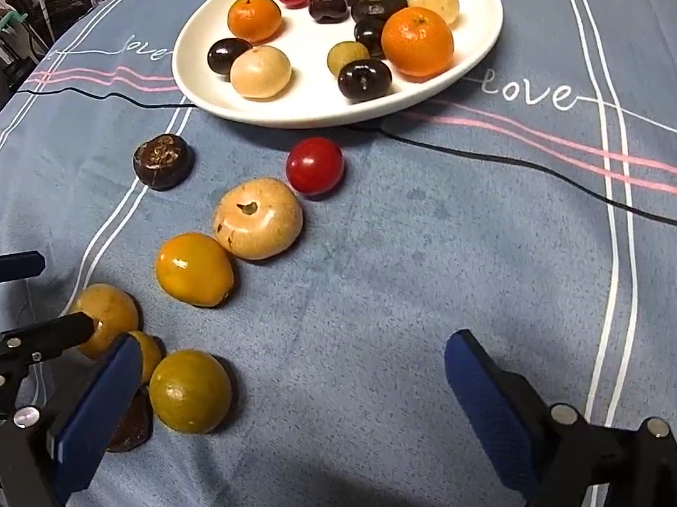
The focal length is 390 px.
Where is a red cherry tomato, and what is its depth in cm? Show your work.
Location: (317, 163)
Edges: (286, 167), (344, 167)
Size in pixels = 344 - 286 = 58 px
Actual size ~ 3.1 cm
Distance from the camera = focal length * actual size / size in pixels = 390 * 3.1 / 58 = 20.8 cm
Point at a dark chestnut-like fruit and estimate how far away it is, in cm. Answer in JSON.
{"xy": [362, 78], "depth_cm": 21.0}
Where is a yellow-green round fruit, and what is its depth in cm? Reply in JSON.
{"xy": [192, 386], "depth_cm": 15.2}
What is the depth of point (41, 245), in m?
0.27
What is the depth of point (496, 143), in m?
0.19
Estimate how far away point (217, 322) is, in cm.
19.5
